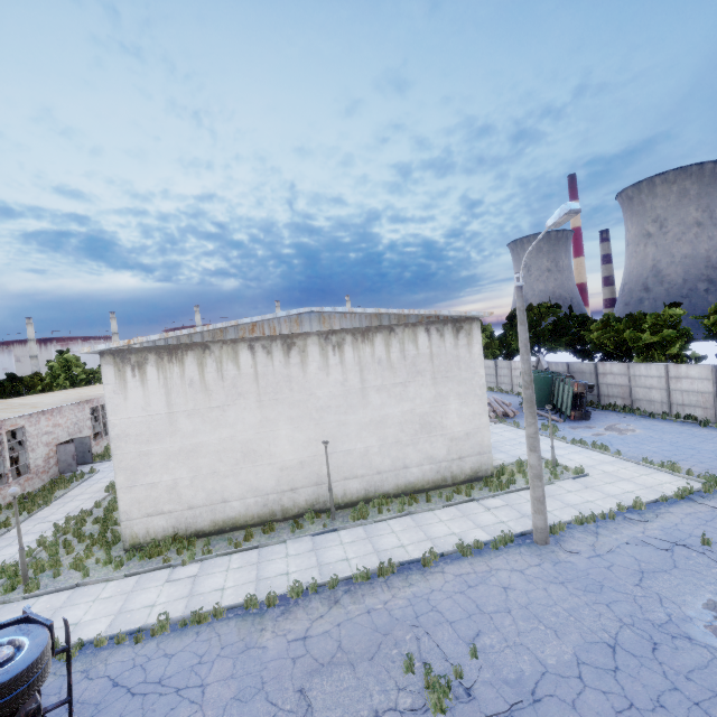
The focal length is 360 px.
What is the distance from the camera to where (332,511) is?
15016 mm

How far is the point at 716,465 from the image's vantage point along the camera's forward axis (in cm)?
1653

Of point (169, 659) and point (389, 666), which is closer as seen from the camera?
point (389, 666)

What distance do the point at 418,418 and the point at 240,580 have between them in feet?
31.2

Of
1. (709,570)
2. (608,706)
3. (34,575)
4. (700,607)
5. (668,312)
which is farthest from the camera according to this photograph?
(668,312)

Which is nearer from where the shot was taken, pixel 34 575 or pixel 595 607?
pixel 595 607

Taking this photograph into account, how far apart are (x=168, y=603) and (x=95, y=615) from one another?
6.79ft

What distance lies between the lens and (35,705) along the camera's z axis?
20.5 feet

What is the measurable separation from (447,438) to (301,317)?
29.2 feet

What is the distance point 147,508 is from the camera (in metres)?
14.2

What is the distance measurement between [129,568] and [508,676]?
12.7 meters

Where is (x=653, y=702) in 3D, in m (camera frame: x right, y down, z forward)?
(5.47, 6.39, 6.65)

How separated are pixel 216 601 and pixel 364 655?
5.03 m

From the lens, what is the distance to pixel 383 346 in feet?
53.7

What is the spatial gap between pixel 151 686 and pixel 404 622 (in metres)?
5.98

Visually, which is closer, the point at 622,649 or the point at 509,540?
the point at 622,649

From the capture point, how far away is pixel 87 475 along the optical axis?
84.0 feet

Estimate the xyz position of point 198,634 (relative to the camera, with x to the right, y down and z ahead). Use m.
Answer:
(-4.22, 7.31, 9.48)

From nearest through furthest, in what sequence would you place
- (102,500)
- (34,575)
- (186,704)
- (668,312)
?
(186,704) < (34,575) < (102,500) < (668,312)

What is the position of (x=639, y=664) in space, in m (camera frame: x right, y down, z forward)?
(5.80, 6.33, 7.41)

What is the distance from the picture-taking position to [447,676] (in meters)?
7.14

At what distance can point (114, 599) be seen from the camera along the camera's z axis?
11289 millimetres

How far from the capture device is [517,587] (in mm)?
10000
